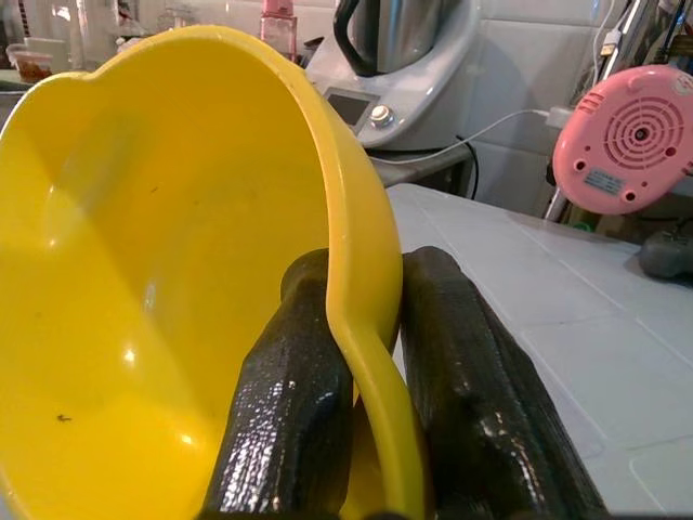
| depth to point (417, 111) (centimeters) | 72.2 |
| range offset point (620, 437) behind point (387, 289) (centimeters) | 15.2 |
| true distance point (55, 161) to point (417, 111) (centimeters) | 64.3 |
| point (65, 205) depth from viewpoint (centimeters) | 15.9 |
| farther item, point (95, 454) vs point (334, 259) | point (95, 454) |
